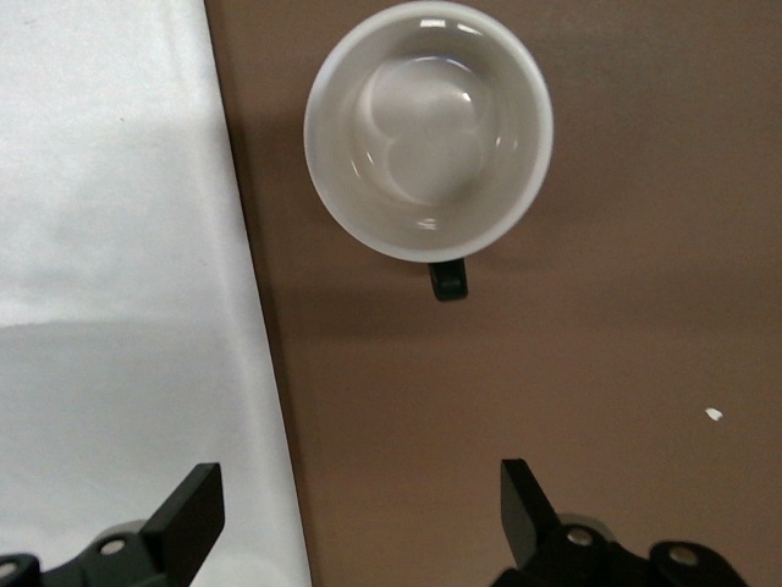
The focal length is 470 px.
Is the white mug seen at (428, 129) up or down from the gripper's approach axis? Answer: up
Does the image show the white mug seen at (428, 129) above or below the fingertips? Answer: above
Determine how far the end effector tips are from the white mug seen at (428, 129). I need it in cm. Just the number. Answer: 18.0
